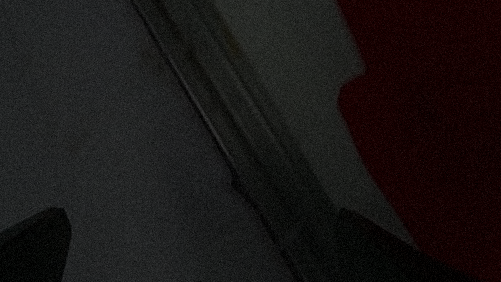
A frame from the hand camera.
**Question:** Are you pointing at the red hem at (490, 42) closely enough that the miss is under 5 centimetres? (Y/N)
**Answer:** N

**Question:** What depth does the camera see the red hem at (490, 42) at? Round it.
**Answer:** approximately 14 centimetres

